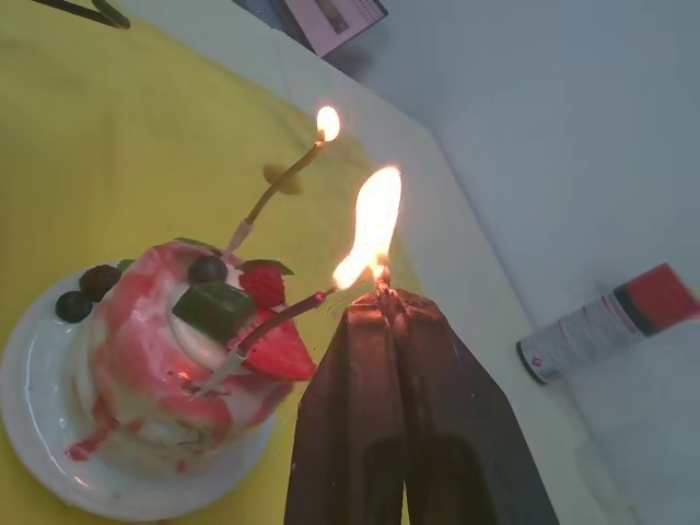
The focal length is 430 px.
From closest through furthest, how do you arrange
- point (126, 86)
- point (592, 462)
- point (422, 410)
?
point (422, 410) → point (126, 86) → point (592, 462)

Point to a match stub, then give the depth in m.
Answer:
(382,289), 0.098 m

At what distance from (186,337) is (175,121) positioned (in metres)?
0.25

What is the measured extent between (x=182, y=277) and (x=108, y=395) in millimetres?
48

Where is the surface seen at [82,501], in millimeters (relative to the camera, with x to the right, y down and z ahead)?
(-98, 88, 155)

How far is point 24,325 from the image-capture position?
17.5cm

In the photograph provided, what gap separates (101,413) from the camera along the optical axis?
153mm

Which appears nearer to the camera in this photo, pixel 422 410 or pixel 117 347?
pixel 422 410

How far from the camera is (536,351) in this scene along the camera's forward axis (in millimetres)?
520

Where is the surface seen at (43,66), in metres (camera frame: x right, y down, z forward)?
(-0.203, -0.129, 0.279)

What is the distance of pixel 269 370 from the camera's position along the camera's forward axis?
154 mm

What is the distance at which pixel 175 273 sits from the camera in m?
0.16

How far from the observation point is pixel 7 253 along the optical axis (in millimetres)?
196

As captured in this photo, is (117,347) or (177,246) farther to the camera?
(177,246)

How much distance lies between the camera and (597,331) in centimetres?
48.2

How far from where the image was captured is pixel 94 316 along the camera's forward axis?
0.536 feet

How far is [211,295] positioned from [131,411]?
1.87 inches
